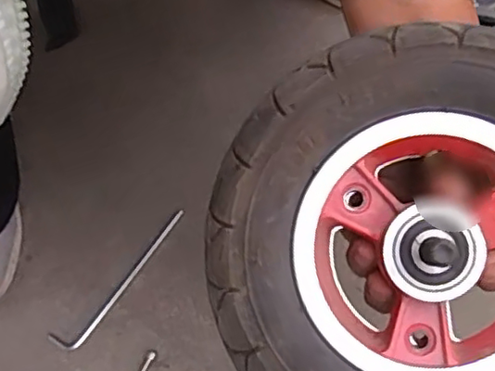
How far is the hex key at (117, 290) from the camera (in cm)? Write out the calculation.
Edge pixels: (51, 342), (184, 213)
Real span ≈ 16.2 cm
Span in the image = √((184 - 51)² + (342 - 213)²) = 185 px
Focal length ≈ 620 px
Depth = focal length · real span / span in the image = 620 · 16.2 / 185 = 54.3 cm
